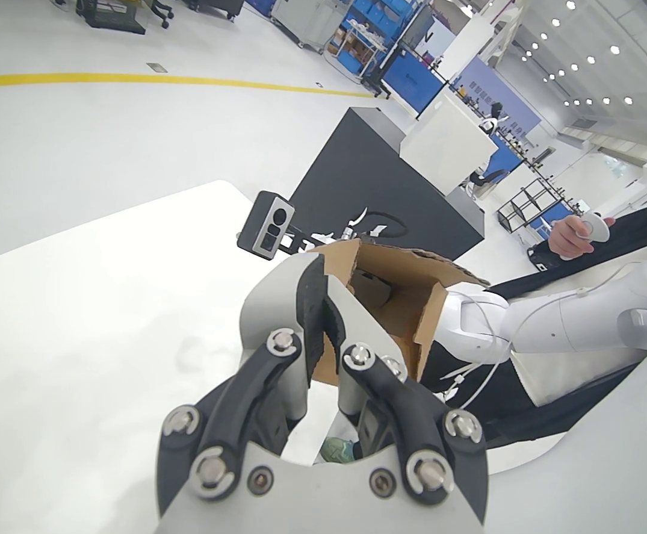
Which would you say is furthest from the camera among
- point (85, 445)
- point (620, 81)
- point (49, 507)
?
point (620, 81)

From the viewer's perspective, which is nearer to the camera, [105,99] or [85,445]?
[85,445]

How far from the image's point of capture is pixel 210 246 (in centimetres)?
64.3

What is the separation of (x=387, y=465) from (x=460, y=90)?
297.38 inches

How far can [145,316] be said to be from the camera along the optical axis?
47.8 cm

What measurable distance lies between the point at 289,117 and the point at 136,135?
1782mm

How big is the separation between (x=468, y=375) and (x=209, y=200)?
0.846 metres

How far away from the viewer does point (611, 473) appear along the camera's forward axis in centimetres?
19.9

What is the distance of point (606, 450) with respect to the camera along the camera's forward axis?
0.704 feet

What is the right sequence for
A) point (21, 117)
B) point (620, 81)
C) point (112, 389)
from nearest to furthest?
point (112, 389) < point (21, 117) < point (620, 81)

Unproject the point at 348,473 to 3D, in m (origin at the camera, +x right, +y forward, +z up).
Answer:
(0.005, 0.058, -0.044)

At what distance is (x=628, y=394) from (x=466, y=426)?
0.289m

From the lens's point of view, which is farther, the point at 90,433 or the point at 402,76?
the point at 402,76

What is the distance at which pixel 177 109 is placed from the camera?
6.670 feet

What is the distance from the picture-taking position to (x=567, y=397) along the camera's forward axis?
602 mm

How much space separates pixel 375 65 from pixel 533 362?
6.738 m

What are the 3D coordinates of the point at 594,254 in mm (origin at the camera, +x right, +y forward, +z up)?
(603, 613, 30)

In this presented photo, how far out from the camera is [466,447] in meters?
0.066

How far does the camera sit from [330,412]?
0.558 metres

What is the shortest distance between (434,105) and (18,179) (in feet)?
5.594

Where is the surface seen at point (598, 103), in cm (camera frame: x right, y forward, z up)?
(574.5, 568.2, 344.1)

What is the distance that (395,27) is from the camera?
5489 millimetres

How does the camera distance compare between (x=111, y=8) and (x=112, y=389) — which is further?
(x=111, y=8)
